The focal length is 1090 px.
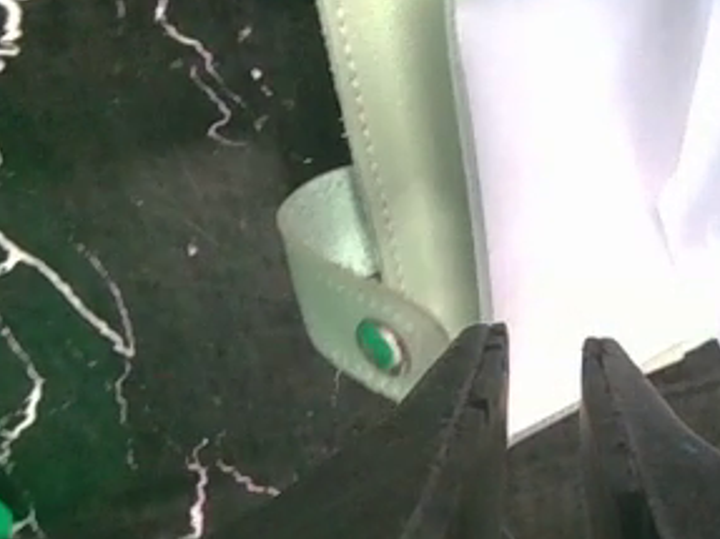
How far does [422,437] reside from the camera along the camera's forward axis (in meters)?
0.105

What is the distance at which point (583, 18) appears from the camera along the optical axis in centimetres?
17.7

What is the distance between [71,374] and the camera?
22.8 cm

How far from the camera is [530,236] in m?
0.196

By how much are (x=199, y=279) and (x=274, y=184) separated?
2.5cm

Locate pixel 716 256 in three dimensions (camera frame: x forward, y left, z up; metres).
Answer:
(0.213, -0.073, 0.002)

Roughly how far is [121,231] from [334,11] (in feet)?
0.210

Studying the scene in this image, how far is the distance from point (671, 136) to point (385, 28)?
6.1 cm

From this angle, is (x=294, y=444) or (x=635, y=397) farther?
(x=294, y=444)

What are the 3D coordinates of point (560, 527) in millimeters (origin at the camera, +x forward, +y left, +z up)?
(262, -49, -63)

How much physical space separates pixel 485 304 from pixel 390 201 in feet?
0.089

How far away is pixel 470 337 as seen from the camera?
0.471ft

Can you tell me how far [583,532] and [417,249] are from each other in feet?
0.353

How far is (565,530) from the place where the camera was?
262 mm

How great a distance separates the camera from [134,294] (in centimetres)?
21.9

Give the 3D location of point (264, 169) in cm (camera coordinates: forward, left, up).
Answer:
(20.6, 1.7, 1.9)

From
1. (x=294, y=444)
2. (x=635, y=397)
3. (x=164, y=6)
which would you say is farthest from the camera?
(x=294, y=444)

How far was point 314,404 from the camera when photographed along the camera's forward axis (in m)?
0.236

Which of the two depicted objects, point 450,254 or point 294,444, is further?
point 294,444

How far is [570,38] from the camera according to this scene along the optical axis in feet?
0.584

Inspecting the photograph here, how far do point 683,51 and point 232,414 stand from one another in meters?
0.119

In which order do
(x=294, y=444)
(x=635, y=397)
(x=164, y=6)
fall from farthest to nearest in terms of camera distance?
(x=294, y=444) → (x=164, y=6) → (x=635, y=397)

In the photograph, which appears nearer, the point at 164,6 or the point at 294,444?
the point at 164,6
